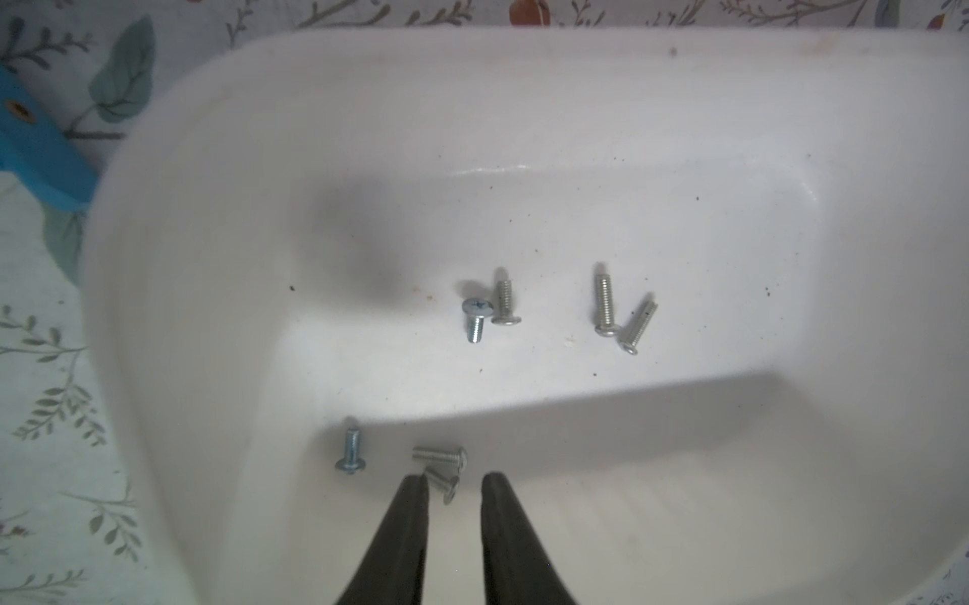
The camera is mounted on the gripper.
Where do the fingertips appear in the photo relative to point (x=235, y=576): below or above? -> In the photo, the fingertips are above point (x=235, y=576).
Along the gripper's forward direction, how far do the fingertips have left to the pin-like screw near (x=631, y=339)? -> Roughly 0.052m ahead of the tips.
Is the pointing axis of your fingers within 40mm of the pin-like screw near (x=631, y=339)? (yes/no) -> no
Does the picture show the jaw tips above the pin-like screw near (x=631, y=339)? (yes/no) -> No.
